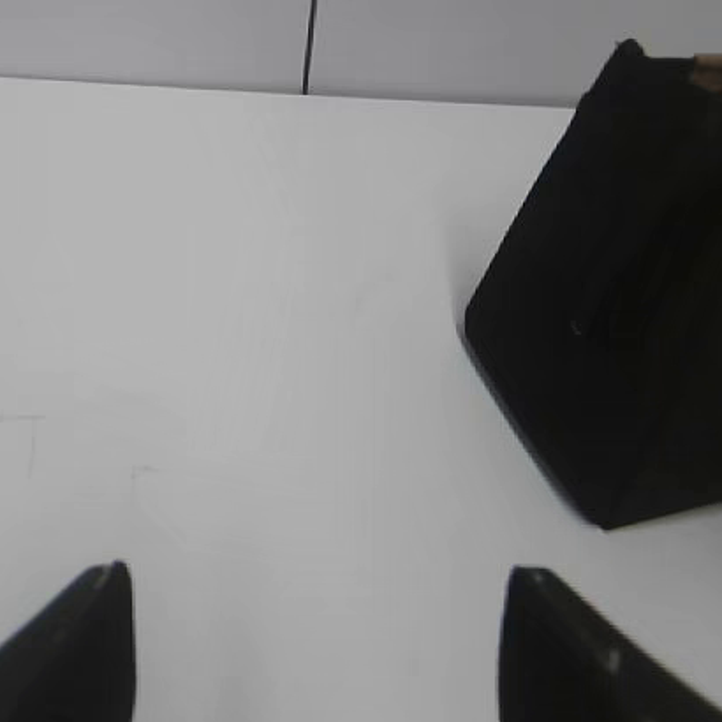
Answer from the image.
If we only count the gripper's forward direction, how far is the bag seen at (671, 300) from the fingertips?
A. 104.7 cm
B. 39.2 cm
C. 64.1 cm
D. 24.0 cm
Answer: D
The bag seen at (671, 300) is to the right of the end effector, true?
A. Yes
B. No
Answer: A
